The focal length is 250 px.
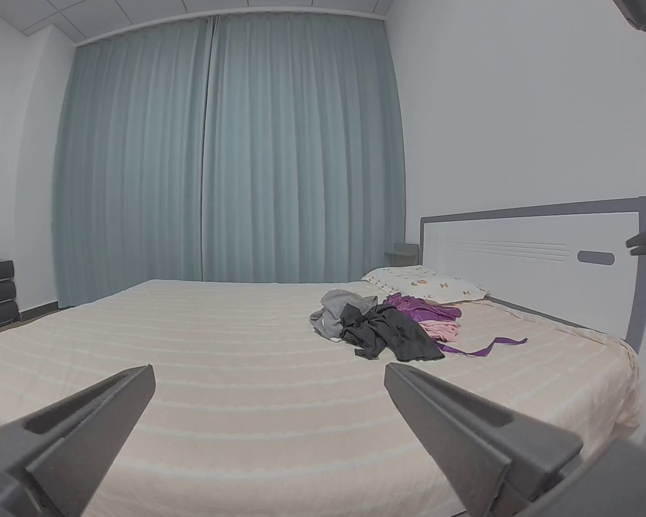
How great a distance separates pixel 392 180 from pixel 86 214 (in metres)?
2.74

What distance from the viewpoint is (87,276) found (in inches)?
65.04

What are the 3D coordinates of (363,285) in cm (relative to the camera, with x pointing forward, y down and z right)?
(164.9, 17.4, 26.4)

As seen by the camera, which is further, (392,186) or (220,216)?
(392,186)

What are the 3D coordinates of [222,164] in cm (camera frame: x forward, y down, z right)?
(180.2, -75.5, -77.5)

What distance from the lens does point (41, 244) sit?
4.616 feet

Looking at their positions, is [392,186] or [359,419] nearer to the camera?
[359,419]

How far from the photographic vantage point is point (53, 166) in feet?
4.72

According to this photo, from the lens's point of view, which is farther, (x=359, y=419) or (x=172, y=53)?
(x=172, y=53)

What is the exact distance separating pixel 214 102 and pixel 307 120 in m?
0.80

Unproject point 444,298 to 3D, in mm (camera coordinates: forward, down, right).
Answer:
(1167, 189, 578)

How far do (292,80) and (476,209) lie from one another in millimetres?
1728

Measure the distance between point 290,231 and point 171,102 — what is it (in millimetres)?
1541

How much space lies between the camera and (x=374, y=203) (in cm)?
208.1

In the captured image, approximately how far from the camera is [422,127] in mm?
1752

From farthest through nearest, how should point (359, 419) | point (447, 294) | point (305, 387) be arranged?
point (447, 294) → point (305, 387) → point (359, 419)

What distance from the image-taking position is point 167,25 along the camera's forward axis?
1544 millimetres

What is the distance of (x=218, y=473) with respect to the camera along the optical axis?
0.27 meters

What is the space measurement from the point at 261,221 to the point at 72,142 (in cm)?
204.9

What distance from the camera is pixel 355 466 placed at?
0.32 metres

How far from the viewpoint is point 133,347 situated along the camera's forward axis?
0.57 metres

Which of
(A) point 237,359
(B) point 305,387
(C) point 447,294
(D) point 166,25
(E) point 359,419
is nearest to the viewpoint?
(E) point 359,419

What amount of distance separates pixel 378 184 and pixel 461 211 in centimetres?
80.6
